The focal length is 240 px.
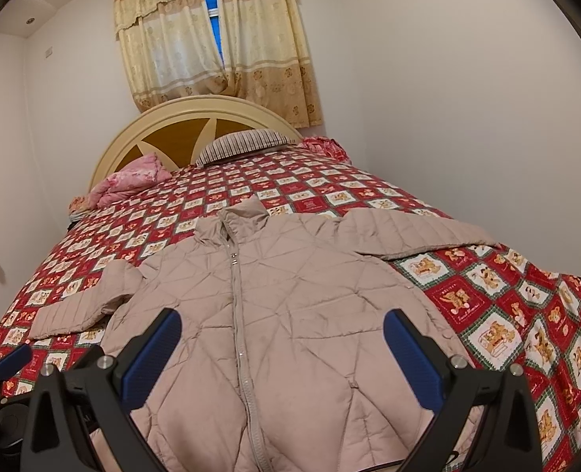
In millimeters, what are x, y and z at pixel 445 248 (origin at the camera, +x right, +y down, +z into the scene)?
(254, 19, 336)

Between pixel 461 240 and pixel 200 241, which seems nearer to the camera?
pixel 461 240

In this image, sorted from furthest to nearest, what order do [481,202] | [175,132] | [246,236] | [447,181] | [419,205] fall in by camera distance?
[175,132] → [447,181] → [481,202] → [419,205] → [246,236]

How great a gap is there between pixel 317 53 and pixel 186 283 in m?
2.020

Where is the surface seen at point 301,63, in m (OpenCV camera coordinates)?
(0.101, -1.338, 1.530)

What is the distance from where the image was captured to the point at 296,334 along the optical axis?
0.229 meters

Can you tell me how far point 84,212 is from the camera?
1212 mm

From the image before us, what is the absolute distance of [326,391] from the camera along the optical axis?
166mm

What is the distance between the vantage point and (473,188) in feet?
3.478

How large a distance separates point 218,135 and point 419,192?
1.530m

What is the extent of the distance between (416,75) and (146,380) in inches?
67.68

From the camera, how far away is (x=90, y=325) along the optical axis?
12.43 inches

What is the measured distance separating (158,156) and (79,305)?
149.0 centimetres

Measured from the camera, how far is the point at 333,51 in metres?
1.568

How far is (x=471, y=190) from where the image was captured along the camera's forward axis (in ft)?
3.545

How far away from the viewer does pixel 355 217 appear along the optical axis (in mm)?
426

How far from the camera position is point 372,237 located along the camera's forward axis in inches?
14.50

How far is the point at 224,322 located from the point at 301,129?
6.019 feet

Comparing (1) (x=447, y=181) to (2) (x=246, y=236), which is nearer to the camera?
(2) (x=246, y=236)

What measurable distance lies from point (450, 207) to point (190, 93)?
1.981m

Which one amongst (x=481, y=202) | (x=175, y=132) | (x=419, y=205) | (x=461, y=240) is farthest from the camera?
(x=175, y=132)

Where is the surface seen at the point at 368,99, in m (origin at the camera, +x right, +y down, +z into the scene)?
(0.649, -1.126, 1.693)
